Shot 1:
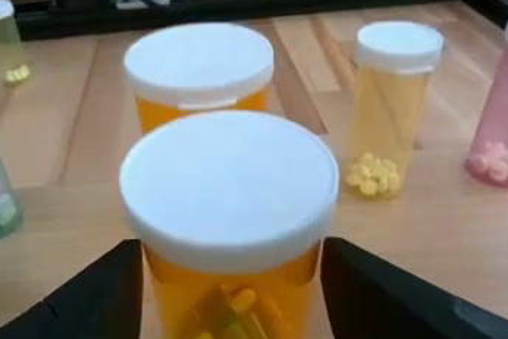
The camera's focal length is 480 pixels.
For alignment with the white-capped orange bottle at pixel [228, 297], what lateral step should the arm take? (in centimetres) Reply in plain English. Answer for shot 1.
Laterally, the white-capped orange bottle at pixel [228, 297] lies away from the gripper tips by 0.4 cm to the left.
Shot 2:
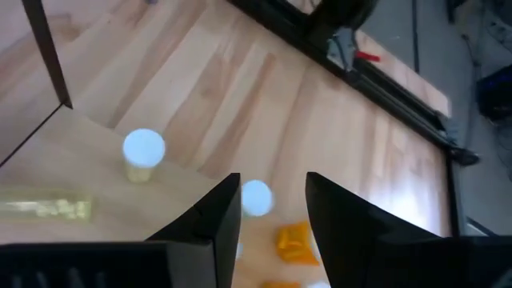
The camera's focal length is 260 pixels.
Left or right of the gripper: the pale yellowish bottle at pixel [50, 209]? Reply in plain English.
Relative to the end effector, the pale yellowish bottle at pixel [50, 209] falls on the left.
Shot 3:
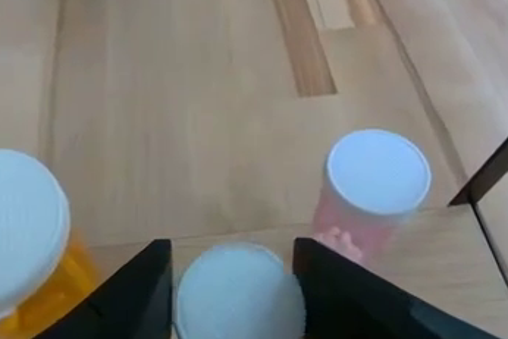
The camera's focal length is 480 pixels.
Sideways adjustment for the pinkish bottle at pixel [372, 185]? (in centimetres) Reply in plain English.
The sideways correction needed to align the end effector with the pinkish bottle at pixel [372, 185] is 3.4 cm to the right.
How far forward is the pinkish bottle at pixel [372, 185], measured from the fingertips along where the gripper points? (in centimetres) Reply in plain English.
The pinkish bottle at pixel [372, 185] lies ahead of the gripper tips, along the gripper axis, by 1.7 cm.
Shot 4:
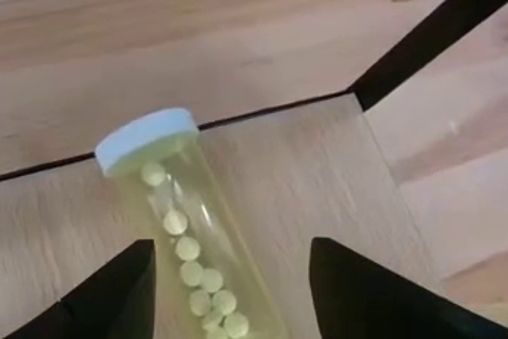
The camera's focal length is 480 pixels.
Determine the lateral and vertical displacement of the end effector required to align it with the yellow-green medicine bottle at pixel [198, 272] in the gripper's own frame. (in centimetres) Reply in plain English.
Aiming the tool tip at the yellow-green medicine bottle at pixel [198, 272] without moving forward requires 1.0 cm to the left and 1.1 cm down.
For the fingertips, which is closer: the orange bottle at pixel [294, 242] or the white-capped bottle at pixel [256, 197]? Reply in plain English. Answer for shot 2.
Of the orange bottle at pixel [294, 242] and the white-capped bottle at pixel [256, 197], the one the claw is nearest to is the white-capped bottle.
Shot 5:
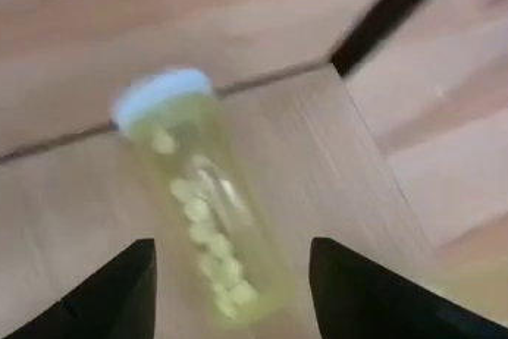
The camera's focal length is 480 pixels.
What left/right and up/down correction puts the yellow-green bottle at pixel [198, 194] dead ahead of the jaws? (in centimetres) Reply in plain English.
In its own frame, the gripper should go toward the yellow-green bottle at pixel [198, 194] by 1.0 cm to the left and 0.9 cm up.
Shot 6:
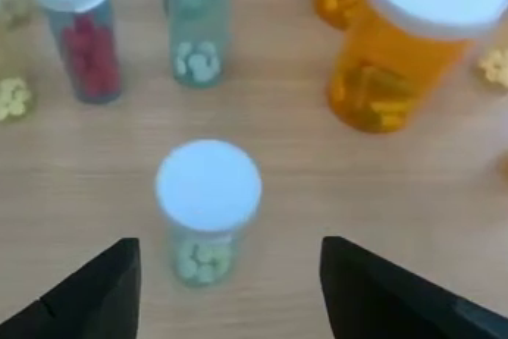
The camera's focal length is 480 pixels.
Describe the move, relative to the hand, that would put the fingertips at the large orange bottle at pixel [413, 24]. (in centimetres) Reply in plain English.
To land the fingertips on the large orange bottle at pixel [413, 24], translate the gripper 5.6 cm to the right, 5.0 cm up and 5.7 cm forward.
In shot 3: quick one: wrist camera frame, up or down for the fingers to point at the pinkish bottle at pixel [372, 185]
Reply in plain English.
In the camera picture, the jaws need to travel toward the pinkish bottle at pixel [372, 185] by going up.
